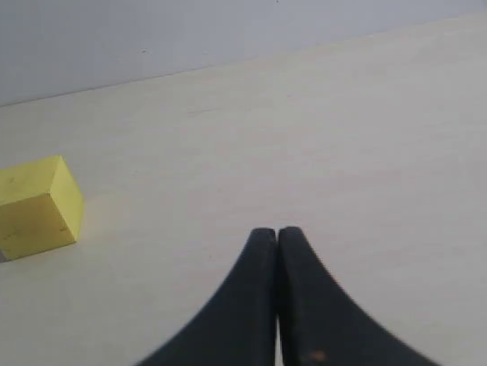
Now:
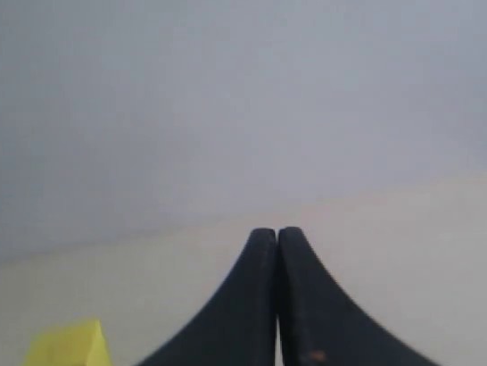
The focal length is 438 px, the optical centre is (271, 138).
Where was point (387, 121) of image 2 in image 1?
out of view
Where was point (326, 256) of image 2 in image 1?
[298, 105]
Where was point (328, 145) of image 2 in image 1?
out of view
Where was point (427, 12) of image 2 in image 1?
out of view
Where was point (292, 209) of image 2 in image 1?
[264, 61]
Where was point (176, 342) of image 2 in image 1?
on the gripper
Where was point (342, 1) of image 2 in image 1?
out of view
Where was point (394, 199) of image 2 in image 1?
[370, 48]
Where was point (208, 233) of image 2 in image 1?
[177, 87]
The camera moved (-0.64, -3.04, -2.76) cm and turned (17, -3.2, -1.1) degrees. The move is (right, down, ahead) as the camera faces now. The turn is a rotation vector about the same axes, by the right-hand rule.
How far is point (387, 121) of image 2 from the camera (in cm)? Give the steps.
Match in image 1: out of view, so can't triangulate
Depth ≈ 68.9 cm
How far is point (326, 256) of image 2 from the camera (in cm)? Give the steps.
Match in image 1: (298, 105)
Lens distortion: small
Corrected for the turn = (298, 105) rotated by (-17, 3.2, 1.1) degrees = (323, 238)
Shift in y = 238 - 256 = -18 px
Pixels from centre = 238 - 138 = 100 px
Depth = (focal length × move down - pixels from centre × move ahead) / shift = (438 × (-3.04) - 100 × (-2.76)) / (-18) = (-1331.52 - (-276)) / (-18) = -1055.52 / (-18) = 58.6 cm
